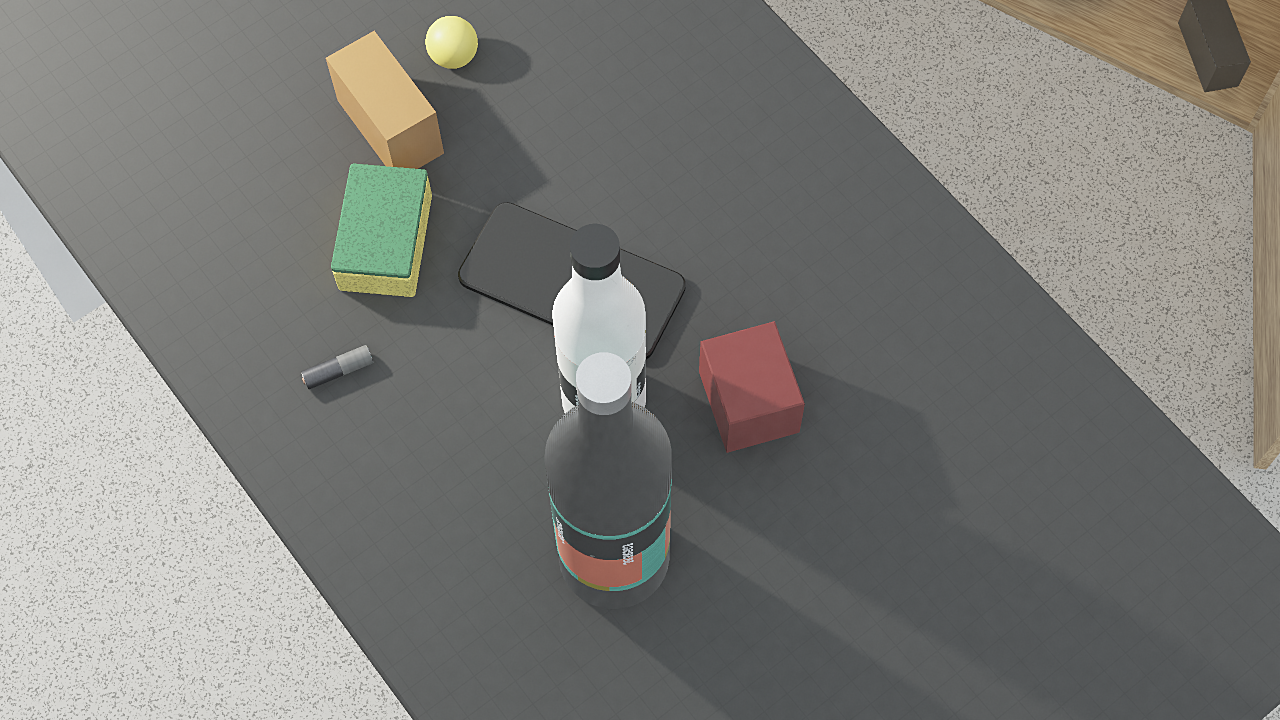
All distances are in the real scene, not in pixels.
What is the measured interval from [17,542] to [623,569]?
3.631 feet

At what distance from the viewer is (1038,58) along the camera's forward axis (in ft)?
7.635

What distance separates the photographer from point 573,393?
1.275 m

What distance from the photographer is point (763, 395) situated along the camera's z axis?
1282 mm

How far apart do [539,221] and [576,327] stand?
0.719 ft

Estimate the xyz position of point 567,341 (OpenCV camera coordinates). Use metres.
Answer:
(-0.046, -0.012, 1.204)

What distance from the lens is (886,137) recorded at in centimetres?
142.8

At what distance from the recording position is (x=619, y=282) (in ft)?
3.815

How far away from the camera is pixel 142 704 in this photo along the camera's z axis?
199.8 centimetres

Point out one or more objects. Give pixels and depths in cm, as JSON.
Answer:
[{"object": "block", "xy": [751, 386], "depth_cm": 128.5}, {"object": "bottle", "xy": [598, 313], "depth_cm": 117.5}]

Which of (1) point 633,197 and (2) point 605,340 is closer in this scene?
(2) point 605,340

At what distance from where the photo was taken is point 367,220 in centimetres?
136.0

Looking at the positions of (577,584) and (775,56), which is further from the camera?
(775,56)

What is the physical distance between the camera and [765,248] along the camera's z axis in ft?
4.558

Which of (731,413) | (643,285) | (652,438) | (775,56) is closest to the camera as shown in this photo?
(652,438)

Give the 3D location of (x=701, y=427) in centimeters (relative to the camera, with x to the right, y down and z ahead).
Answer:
(4.3, 4.8, 133.0)

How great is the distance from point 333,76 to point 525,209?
0.576 ft

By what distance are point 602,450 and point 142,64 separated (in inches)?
23.74
